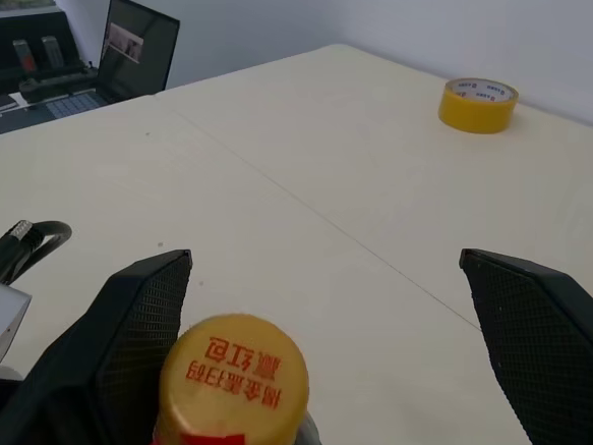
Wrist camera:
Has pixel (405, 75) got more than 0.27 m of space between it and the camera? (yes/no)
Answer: yes
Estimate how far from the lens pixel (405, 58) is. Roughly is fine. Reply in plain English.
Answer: About 0.67 m.
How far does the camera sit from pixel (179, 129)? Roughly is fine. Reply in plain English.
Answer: That's 0.50 m.
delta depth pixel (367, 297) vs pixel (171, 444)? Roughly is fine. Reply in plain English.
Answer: The gap is 0.23 m.
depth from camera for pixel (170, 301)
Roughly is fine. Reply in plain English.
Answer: The depth is 0.09 m.
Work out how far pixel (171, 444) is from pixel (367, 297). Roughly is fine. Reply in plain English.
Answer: I'd say 0.24 m.
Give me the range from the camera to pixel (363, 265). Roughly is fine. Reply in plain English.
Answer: The camera is 0.32 m from pixel (363, 265).
